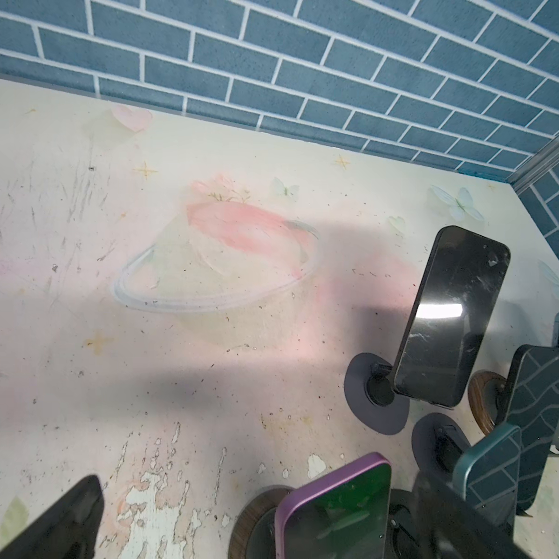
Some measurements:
After a horizontal flip of this photo, the purple-edged phone at (333, 513) would be on which side of the gripper: right or left? Return JSON.
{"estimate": "left"}
Camera's-eye view: which sideways move, left or right, would carry the gripper clear of the purple-cased phone at (374, 460)? Return JSON.
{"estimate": "left"}
To guide a person at the camera from the black phone at (467, 264) to the purple-edged phone at (333, 513), do I say go left or right? Return JSON.
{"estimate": "left"}
With fake shallow focus locked on the nearest part of the scene, which of the black phone at (467, 264) or the purple-cased phone at (374, 460) would look crisper? Return JSON.
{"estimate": "the purple-cased phone"}
The arm nudges the purple-cased phone at (374, 460) directly toward the black phone at (467, 264). In which image direction does the purple-cased phone at (374, 460) move, left or right? Return JSON.
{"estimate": "right"}
Trimming the image upward from its lower edge, which of the purple-cased phone at (374, 460) or the black phone at (467, 264) is the last to be trimmed off? Return JSON.
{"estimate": "the black phone"}
